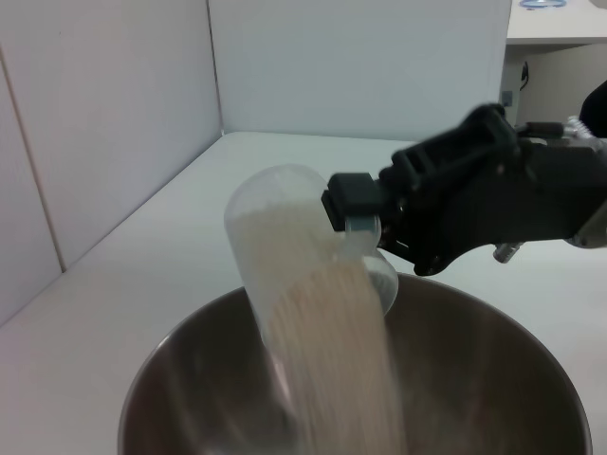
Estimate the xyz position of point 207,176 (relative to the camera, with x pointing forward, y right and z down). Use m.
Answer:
(0.756, -0.118, -0.070)

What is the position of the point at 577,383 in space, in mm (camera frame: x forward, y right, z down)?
(410, 197, 108)

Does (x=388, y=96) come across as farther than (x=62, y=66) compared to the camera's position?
Yes

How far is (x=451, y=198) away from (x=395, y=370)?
14.5 centimetres

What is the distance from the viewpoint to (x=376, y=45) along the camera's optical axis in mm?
783

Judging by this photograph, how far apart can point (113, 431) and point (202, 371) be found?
0.314 ft

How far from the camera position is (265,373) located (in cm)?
38.2

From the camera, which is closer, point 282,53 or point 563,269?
point 563,269

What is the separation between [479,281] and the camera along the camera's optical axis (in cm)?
52.3

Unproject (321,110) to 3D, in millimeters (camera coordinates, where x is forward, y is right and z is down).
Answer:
(850, 35, -176)

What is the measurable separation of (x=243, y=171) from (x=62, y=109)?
268mm

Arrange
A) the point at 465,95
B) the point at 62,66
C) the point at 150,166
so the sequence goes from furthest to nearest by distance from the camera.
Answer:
the point at 465,95, the point at 150,166, the point at 62,66

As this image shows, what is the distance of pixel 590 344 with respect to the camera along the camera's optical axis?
44.3cm

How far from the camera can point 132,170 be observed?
2.190ft

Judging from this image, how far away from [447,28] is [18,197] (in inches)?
21.65

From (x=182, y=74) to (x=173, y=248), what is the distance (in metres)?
0.28

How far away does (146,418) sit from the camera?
0.979 ft

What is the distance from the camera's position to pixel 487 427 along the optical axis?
342mm

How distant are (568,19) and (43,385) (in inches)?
70.61

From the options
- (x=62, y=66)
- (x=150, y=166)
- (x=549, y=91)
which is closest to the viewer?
(x=62, y=66)

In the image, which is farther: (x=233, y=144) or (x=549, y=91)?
(x=549, y=91)

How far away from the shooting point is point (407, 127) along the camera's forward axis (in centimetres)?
82.8

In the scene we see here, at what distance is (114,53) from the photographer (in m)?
0.61
